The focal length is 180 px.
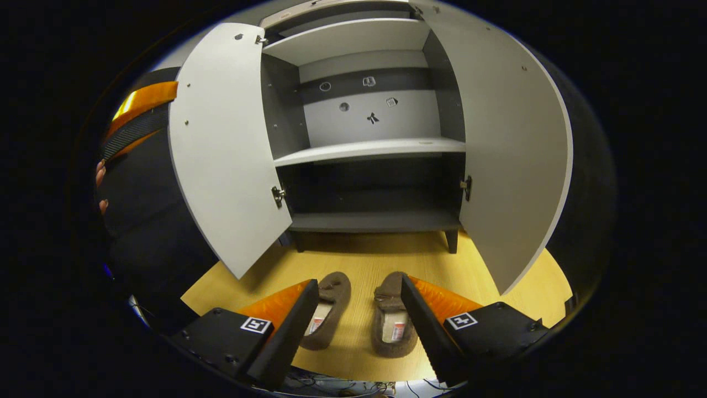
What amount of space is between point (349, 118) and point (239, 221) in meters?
0.519

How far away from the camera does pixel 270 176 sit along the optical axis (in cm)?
41.3

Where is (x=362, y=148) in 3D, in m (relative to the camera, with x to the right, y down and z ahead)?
(0.015, -0.138, 0.370)

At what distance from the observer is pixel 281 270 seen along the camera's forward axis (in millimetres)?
439

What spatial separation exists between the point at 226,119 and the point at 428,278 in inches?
23.35

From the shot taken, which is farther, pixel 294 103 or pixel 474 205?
pixel 294 103

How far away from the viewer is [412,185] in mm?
604

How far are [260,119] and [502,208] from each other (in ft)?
1.790

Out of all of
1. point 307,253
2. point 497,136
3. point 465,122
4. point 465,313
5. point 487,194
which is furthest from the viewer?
point 307,253

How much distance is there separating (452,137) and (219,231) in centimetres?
62.1

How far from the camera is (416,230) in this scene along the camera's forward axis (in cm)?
38.2

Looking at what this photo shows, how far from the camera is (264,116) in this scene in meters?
0.372

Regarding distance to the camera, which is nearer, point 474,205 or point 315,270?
point 474,205

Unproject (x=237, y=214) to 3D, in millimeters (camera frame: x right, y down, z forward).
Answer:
(-242, 25, 304)

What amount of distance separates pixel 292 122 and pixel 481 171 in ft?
1.847

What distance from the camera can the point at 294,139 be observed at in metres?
0.531

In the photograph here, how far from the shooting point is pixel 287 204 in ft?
1.598

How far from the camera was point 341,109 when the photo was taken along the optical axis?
55.5 centimetres

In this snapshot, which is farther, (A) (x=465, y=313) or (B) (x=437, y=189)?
(B) (x=437, y=189)

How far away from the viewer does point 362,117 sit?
56.0 centimetres

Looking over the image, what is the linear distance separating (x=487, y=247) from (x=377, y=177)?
462 mm

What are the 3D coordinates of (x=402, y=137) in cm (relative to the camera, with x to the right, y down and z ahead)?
(16.8, -26.7, 57.1)

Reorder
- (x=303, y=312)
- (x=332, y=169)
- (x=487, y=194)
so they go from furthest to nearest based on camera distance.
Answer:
(x=332, y=169)
(x=487, y=194)
(x=303, y=312)
